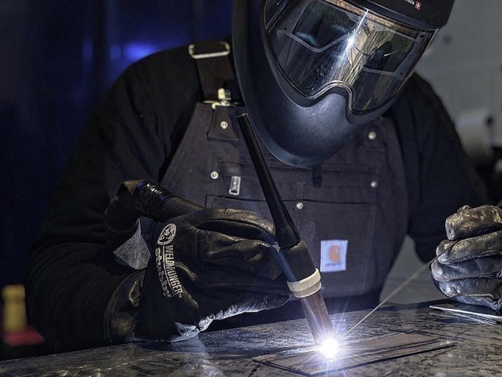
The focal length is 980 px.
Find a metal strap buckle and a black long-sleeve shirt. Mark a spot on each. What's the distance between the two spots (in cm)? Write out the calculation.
Metal strap buckle: pixel (209, 53), depth ≈ 137.5 cm
Black long-sleeve shirt: pixel (147, 155), depth ≈ 131.3 cm
Difference in the image plane ≈ 16.4 cm
Depth difference = 137.5 - 131.3 = 6.2 cm
Straight-line distance = sqrt(difference in the image plane^2 + depth difference^2) = sqrt(16.4^2 + 6.2^2) = 17.5 cm
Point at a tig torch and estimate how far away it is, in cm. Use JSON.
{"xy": [282, 224], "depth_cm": 101.1}
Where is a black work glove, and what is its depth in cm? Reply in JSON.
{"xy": [199, 277], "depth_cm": 105.5}
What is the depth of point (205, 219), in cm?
106.2
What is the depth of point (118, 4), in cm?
144.2
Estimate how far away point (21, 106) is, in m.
1.38
